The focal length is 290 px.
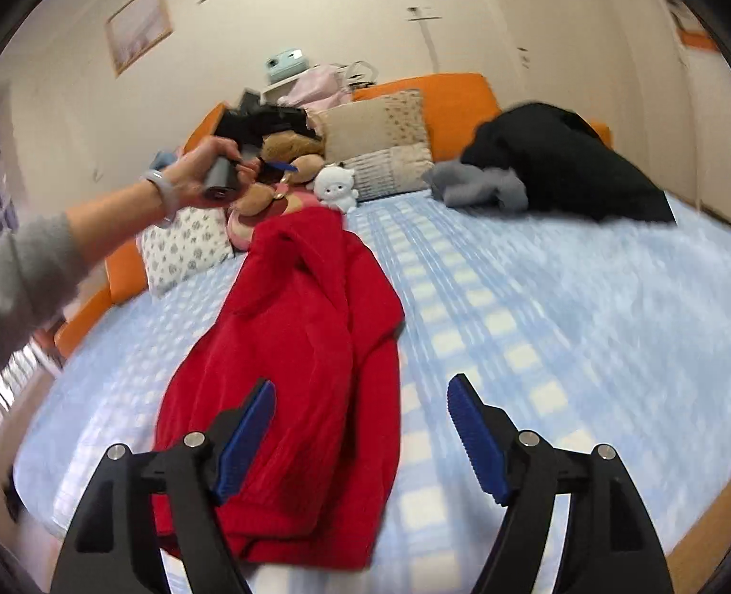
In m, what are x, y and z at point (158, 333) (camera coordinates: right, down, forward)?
(-0.551, 0.096, 0.638)

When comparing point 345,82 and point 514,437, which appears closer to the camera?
point 514,437

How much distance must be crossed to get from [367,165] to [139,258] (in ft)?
3.46

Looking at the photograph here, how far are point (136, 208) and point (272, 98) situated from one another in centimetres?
108.8

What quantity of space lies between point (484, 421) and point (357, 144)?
36.50 inches

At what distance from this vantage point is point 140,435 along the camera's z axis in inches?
12.99

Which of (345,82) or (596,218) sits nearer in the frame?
(596,218)

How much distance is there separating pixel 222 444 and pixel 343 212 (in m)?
0.89

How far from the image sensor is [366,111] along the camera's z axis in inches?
32.05

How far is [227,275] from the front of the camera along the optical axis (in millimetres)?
782

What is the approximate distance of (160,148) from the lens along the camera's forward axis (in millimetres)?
1116

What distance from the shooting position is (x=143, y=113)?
3.280 ft

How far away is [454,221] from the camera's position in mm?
535

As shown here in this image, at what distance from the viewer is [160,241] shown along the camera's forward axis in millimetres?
863

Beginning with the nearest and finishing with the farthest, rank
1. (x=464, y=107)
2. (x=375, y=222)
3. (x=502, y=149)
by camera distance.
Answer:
(x=502, y=149) → (x=375, y=222) → (x=464, y=107)

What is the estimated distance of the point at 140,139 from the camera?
1066 mm

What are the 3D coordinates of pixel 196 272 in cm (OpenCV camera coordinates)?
(-57.2, -8.6, 88.2)

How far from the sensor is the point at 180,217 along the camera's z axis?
2.858 ft

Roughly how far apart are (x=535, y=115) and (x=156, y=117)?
1662 mm

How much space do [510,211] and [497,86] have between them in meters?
1.21

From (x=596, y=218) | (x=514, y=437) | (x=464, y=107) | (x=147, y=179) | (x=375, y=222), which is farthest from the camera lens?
(x=464, y=107)

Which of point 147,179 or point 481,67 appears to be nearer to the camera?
point 147,179

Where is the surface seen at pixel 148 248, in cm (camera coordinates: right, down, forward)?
(-81.6, -18.6, 87.6)
